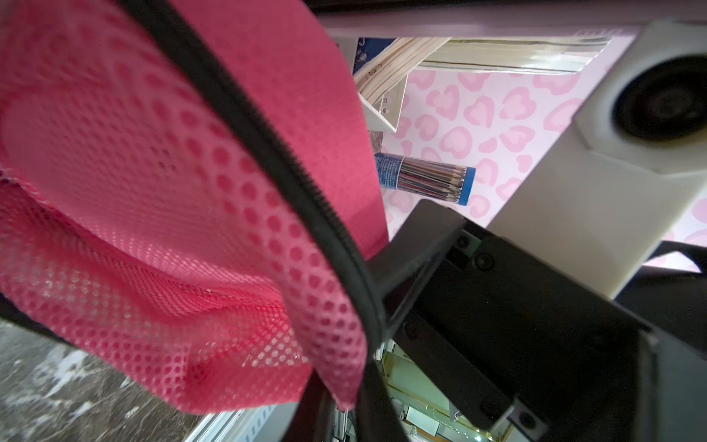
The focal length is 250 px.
* **foreground pick, pixel (472, 147) vs pixel (543, 54):** Pixel (543, 54)
* **measured depth of pixel (298, 422):** 6.1 centimeters
* **depth of pixel (526, 30):** 9.7 centimeters
* **viewer distance to pixel (383, 398):** 6.8 centimeters
* **estimated 3D distance, pixel (117, 424) to pixel (383, 398):** 22.9 centimeters
* **pixel (543, 54)–pixel (472, 147) distance:** 39.0 centimeters
* **pixel (117, 424) depth:** 18.0 centimeters
* **distance camera to pixel (133, 406):** 18.7 centimeters
